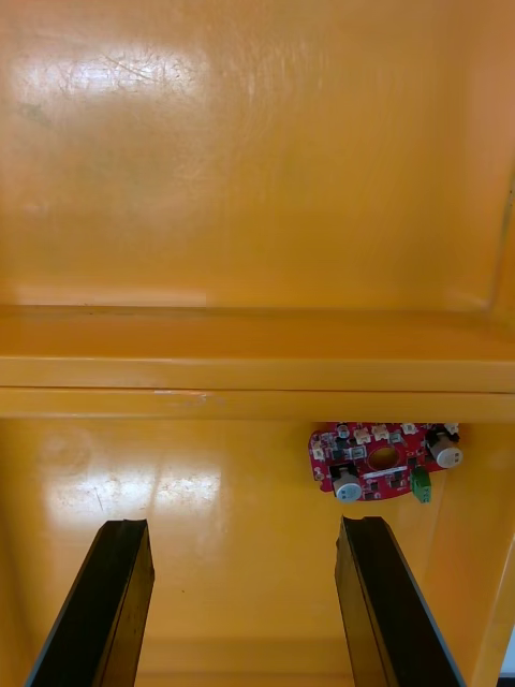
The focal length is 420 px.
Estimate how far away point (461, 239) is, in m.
0.23
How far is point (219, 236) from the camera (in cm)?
22.9
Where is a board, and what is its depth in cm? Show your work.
Pixel: (380, 462)
Opposite edges: (311, 462), (459, 462)
Size in pixels = 459 − 311 = 148 px
Real size ≈ 8.7 cm
Depth = focal length × real size ÷ size in pixels = 420 × 8.7 ÷ 148 = 24.7 cm
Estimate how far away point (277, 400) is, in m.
0.19
